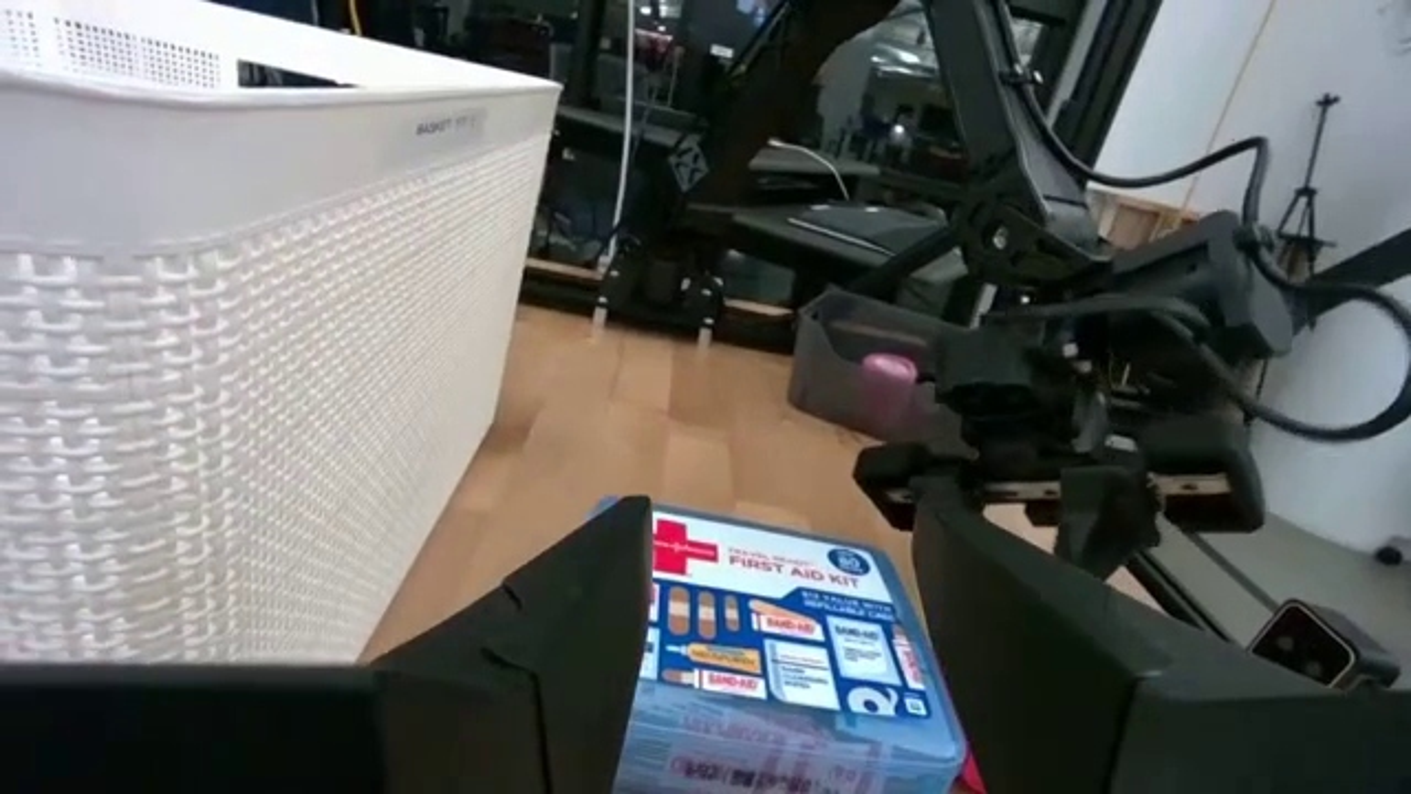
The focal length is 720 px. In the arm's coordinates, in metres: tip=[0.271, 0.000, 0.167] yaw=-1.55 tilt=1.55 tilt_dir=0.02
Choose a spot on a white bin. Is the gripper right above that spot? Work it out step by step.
White bin: pixel (261, 234)
Where the gripper would land: below the image
Error right in the image ≈ -0.104 m
Error up in the image ≈ 0.046 m
Image right, in the arm's axes = (cos(yaw), sin(yaw)) = (cos(-1.55), sin(-1.55)) = (0.021, -1.000)
Image up, in the arm's axes = (-sin(yaw), cos(yaw)) = (1.000, 0.021)
Move = error right × image right + error up × image up = -0.104 × (0.021, -1.000) + 0.046 × (1.000, 0.021) = (0.044, 0.105) m
New position = tip + move = (0.271, 0.000) + (0.044, 0.105) = (0.315, 0.105) m
Distance to move = √(0.044² + 0.105²) = 0.114 m
Lined up (within 0.02 m)? 0.114 ≥ 0.02, so no
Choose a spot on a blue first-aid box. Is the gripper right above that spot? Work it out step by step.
Blue first-aid box: pixel (790, 702)
Where the gripper would land: below the image
Error right in the image ≈ 0.048 m
Error up in the image ≈ 0.116 m
Image right, in the arm's axes = (cos(yaw), sin(yaw)) = (cos(-1.55), sin(-1.55)) = (0.021, -1.000)
Image up, in the arm's axes = (-sin(yaw), cos(yaw)) = (1.000, 0.021)
Move = error right × image right + error up × image up = 0.048 × (0.021, -1.000) + 0.116 × (1.000, 0.021) = (0.117, -0.046) m
New position = tip + move = (0.271, 0.000) + (0.117, -0.046) = (0.388, -0.046) m
Distance to move = √(0.117² + (-0.046)²) = 0.126 m
Lined up (within 0.02 m)? 0.126 ≥ 0.02, so no
